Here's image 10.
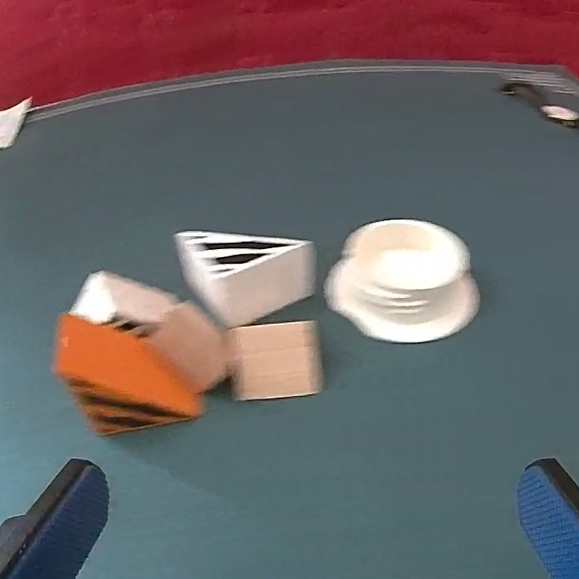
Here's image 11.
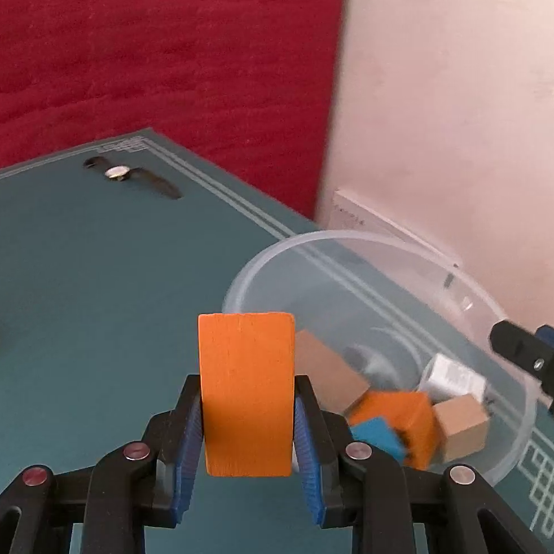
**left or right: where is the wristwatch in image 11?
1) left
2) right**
1

